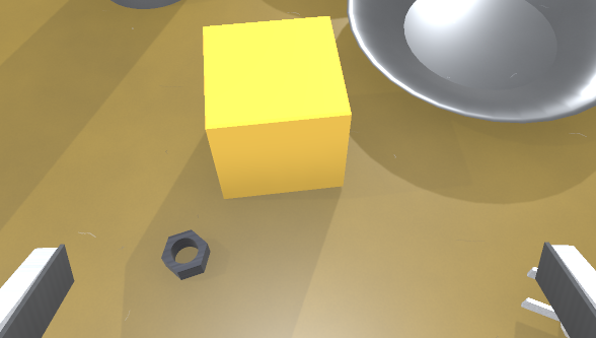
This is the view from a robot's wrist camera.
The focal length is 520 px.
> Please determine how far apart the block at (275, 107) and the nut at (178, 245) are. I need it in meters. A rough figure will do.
0.07 m or so.
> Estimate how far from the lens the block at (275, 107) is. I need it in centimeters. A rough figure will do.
Close to 19 cm.
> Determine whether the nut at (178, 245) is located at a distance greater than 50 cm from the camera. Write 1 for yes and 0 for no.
0
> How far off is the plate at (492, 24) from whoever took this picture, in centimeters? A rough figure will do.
I'd estimate 28 cm.
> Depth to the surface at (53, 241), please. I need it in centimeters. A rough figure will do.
Maybe 22 cm.
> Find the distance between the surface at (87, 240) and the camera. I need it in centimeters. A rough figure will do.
22 cm from the camera.
